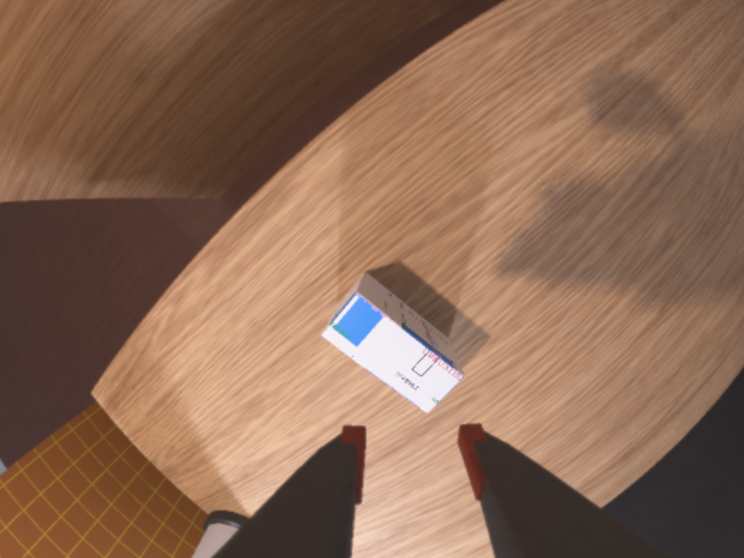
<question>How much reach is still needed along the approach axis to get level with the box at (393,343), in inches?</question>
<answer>approximately 4.5 in</answer>
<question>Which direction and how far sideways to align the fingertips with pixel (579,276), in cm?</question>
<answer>16.6 cm right</answer>
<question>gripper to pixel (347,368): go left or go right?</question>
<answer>left</answer>
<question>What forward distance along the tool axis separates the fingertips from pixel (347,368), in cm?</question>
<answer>approximately 18.9 cm</answer>
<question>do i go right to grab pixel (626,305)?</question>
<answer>yes</answer>
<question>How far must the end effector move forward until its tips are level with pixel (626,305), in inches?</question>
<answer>approximately 7.1 in</answer>
